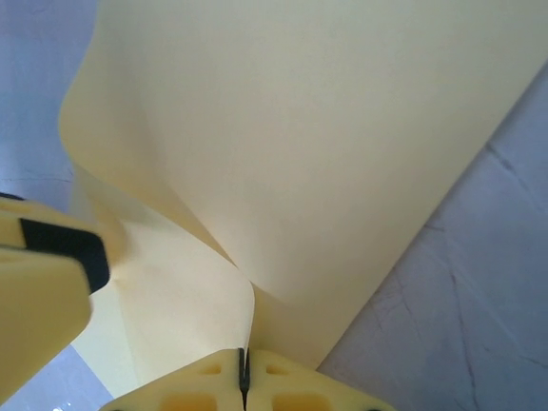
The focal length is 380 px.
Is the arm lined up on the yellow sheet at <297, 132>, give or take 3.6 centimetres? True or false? false
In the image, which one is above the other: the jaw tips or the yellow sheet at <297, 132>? The yellow sheet at <297, 132> appears above the jaw tips in the image.
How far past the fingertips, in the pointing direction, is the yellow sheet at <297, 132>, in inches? About 0.3 inches along the axis.
